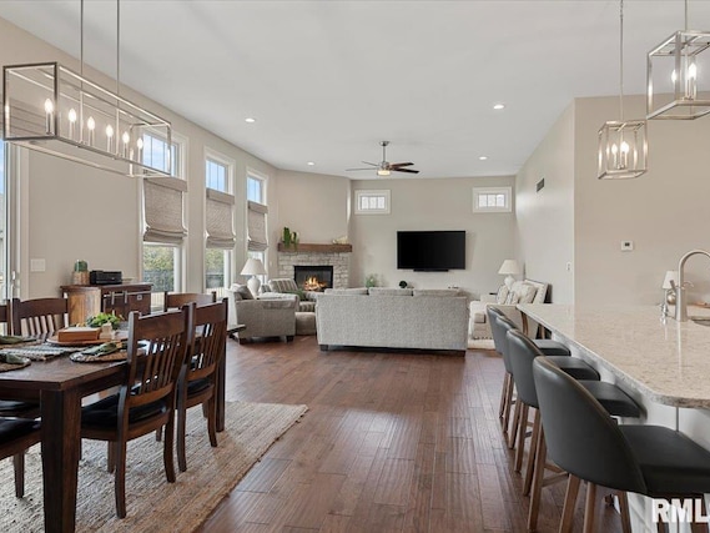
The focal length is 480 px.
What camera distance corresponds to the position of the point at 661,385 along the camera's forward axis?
1.24m

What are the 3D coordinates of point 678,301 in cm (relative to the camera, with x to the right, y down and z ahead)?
(172, 19, 255)

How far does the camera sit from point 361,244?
11649 mm

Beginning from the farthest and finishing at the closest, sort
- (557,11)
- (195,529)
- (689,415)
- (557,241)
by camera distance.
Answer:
1. (557,241)
2. (557,11)
3. (195,529)
4. (689,415)

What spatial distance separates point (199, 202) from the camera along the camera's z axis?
7162mm

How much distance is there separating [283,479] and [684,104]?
273 cm

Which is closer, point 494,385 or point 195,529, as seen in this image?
point 195,529

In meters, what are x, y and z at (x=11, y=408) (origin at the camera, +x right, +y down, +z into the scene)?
(-1.72, 0.72, 2.40)

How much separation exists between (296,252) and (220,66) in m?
6.06

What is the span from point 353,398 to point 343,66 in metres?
3.29

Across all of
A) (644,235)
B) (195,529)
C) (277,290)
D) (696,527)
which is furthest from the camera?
(277,290)

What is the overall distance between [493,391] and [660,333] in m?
2.43

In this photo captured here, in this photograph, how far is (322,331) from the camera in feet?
20.7

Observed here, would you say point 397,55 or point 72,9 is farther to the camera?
point 397,55

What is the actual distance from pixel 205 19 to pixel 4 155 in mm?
2137

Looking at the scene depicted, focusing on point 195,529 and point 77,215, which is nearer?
point 195,529

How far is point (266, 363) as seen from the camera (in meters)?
5.60

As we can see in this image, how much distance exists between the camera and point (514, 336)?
2161mm

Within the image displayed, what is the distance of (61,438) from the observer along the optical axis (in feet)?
6.26

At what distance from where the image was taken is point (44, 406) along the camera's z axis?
190 centimetres

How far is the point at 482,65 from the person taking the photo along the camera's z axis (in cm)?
486

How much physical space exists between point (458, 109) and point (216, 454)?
515 centimetres

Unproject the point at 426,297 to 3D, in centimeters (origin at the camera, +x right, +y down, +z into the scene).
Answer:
(89, 39, 599)
